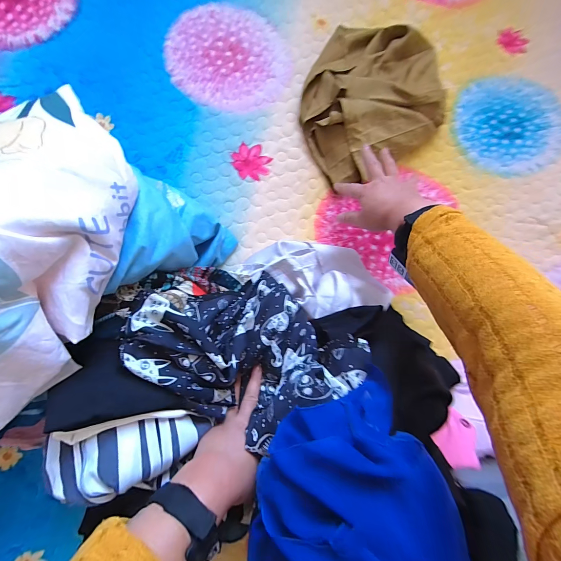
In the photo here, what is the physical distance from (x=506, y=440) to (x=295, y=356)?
254 mm

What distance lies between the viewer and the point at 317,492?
25.3 centimetres

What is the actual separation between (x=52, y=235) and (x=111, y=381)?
0.177 meters

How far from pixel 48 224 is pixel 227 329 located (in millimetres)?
232

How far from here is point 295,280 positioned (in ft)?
1.522

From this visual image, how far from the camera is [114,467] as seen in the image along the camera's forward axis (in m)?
0.308

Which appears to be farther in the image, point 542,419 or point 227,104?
point 227,104

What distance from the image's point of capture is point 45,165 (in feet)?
0.887

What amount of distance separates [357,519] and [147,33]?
0.769m

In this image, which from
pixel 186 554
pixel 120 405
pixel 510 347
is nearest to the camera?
pixel 510 347

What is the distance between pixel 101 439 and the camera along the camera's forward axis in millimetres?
325

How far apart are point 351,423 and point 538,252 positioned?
21.58 inches

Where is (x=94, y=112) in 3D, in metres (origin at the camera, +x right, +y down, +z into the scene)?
(-0.330, -0.297, 0.493)

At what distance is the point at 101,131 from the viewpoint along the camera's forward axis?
325 millimetres

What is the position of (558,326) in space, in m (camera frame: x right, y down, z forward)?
(0.186, 0.031, 0.192)

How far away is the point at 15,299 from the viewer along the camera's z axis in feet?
0.889

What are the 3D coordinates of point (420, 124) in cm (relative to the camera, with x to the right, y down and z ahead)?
(24.5, -27.4, 49.8)

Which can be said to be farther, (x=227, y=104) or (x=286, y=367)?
(x=227, y=104)

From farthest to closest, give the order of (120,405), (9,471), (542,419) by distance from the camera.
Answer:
(9,471)
(120,405)
(542,419)

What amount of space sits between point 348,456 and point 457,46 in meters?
0.752

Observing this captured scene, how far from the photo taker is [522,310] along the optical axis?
209 mm

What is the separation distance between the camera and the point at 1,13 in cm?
48.5

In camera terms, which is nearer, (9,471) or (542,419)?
(542,419)
